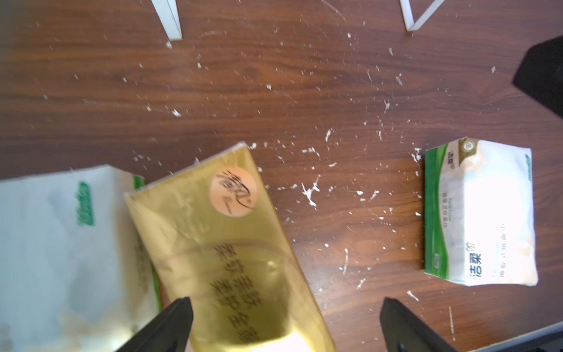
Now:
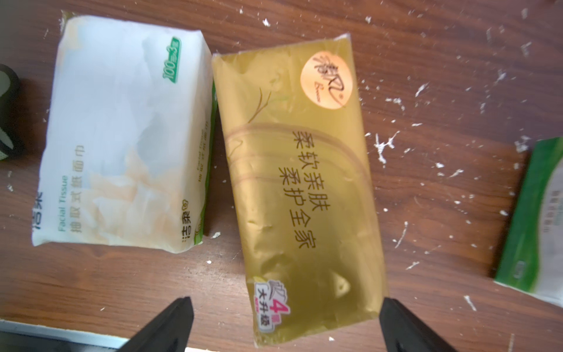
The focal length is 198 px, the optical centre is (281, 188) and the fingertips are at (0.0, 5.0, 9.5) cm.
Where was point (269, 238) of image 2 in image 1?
[217, 346]
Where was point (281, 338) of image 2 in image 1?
out of view
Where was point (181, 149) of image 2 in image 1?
[116, 283]
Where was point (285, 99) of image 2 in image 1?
[200, 221]
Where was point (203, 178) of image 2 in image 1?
[150, 285]
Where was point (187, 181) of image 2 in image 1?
[130, 308]
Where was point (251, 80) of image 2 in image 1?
[164, 213]
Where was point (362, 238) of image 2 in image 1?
[296, 313]
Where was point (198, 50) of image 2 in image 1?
[110, 183]
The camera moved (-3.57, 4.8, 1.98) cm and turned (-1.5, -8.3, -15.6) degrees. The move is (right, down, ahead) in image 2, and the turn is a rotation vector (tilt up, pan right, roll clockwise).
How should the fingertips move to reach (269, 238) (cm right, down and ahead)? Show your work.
Match in image 1: (217, 346)
Lens distortion: small, but non-square pixels can throw off triangulation
Depth by eye ≈ 9.8 cm
Right of the camera ≈ -0.6 cm
Down from the camera ≈ 2.3 cm
From the fingertips = (right, down, depth) - fingertips = (-0.6, 2.3, 9.8) - (0.0, 5.0, 9.5) = (-0.6, -2.7, 0.3) cm
Would the fingertips close on that exact spot? no
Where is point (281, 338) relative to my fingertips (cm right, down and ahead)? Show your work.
Match in image 1: out of view, so can't triangulate
Depth by eye ≈ 9.6 cm
Right of the camera ≈ 0.0 cm
Down from the camera ≈ 6.8 cm
From the fingertips = (right, down, depth) - fingertips = (0.0, 6.8, 9.6) - (0.0, 5.0, 9.5) = (0.0, 1.8, 0.1) cm
Would the fingertips close on that exact spot? maybe
